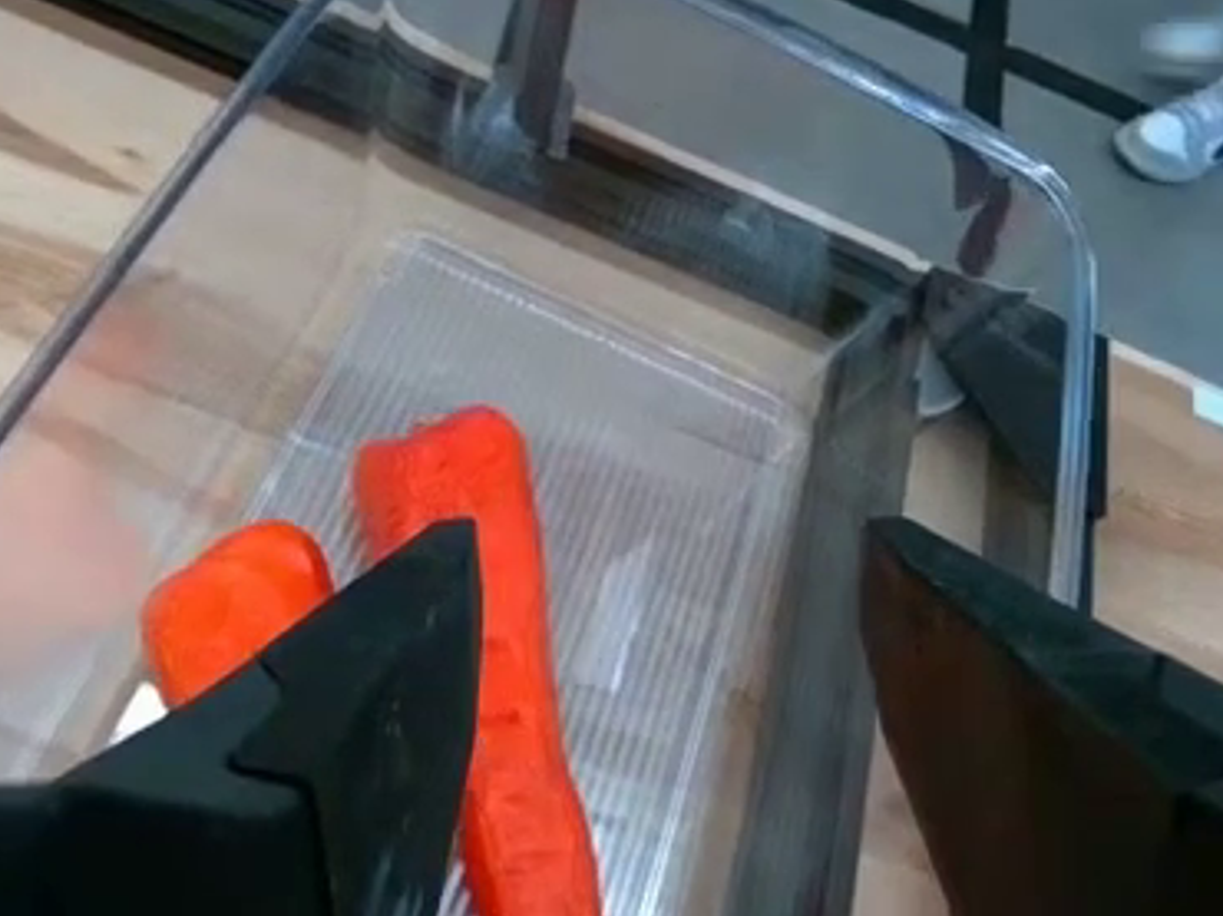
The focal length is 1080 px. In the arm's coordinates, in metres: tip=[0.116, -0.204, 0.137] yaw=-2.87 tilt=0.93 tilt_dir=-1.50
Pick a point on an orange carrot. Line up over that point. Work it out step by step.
Orange carrot: at (233, 600)
Going straight down, the gripper lands at: (442, 811)
Offset right in the picture ≈ -0.047 m
Offset up in the picture ≈ 0.026 m
Picture right, in the arm's axes = (cos(yaw), sin(yaw)) = (cos(-2.87), sin(-2.87)) = (-0.963, -0.268)
Picture up, in the arm's axes = (-sin(yaw), cos(yaw)) = (0.268, -0.963)
Move = offset right * picture right + offset up * picture up = -0.047 * (-0.963, -0.268) + 0.026 * (0.268, -0.963) = (0.052, -0.012) m
Goal = tip + move = (0.116, -0.204) + (0.052, -0.012) = (0.168, -0.216) m
Length of the move = sqrt(0.052^2 + (-0.012)^2) = 0.053 m
Lined up to begin with (within 0.02 m)? 0.053 >= 0.02, so no
